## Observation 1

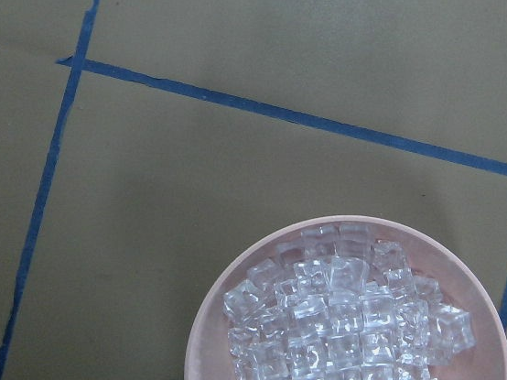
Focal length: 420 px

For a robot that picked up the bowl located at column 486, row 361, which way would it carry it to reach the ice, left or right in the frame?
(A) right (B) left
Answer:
B
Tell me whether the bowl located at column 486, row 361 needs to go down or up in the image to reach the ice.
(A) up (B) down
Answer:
A
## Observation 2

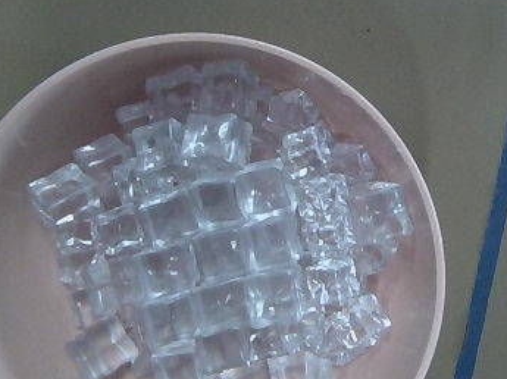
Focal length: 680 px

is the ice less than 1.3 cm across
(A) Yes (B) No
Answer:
B
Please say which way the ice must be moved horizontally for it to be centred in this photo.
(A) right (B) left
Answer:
A
